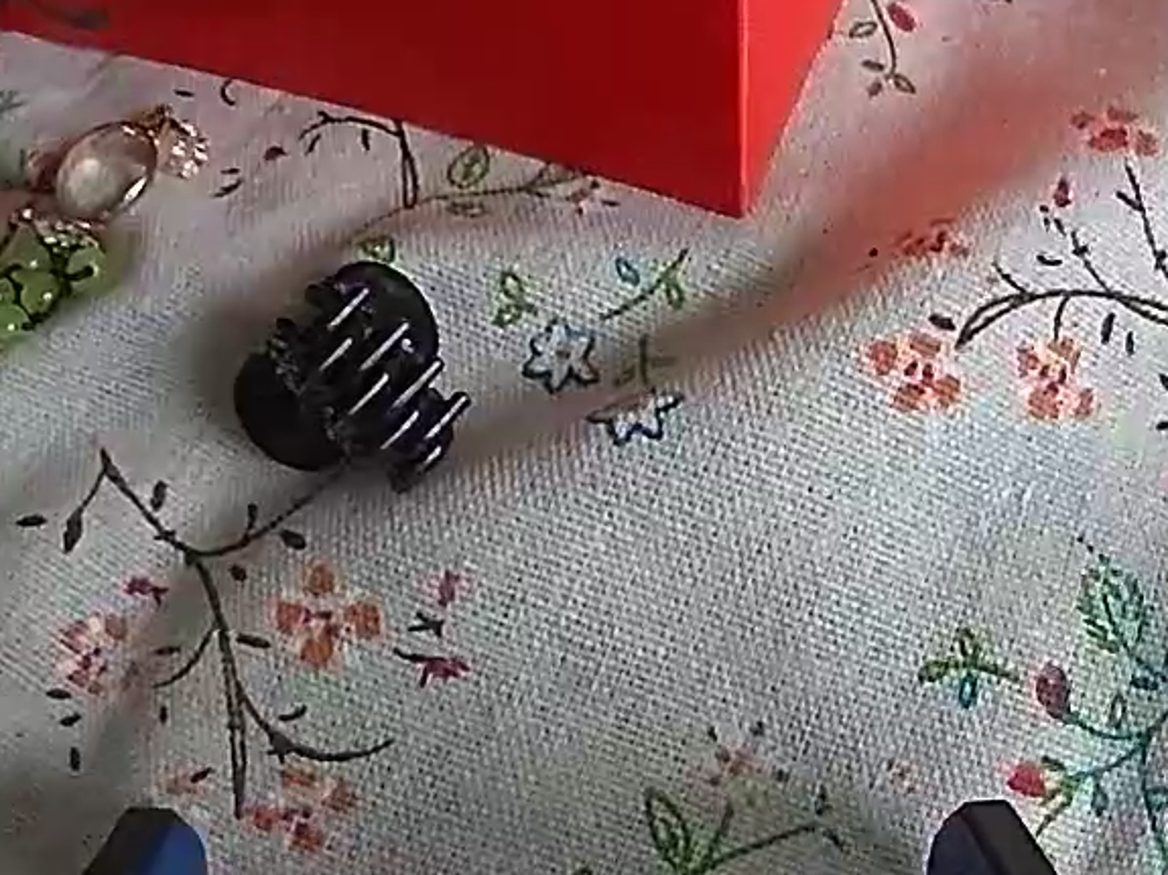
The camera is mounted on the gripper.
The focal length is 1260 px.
Would you mind estimating how wide the small black clip is?
A) 10 millimetres
B) 23 millimetres
C) 50 millimetres
D) 110 millimetres
=> B
